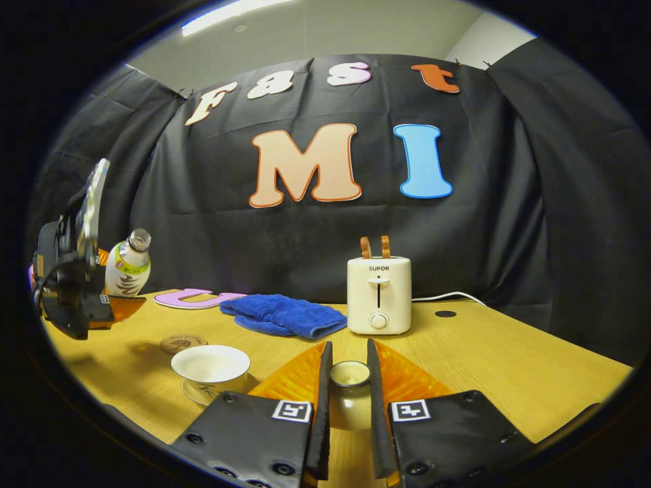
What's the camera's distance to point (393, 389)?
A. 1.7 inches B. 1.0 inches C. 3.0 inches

C

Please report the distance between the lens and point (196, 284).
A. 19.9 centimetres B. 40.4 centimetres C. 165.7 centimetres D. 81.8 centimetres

D

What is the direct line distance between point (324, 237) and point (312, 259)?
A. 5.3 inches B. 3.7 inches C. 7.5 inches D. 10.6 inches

B

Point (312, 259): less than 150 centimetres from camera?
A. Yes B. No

A

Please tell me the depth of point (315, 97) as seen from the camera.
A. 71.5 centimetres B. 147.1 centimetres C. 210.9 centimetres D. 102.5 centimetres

A

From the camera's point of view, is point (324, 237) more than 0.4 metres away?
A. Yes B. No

A

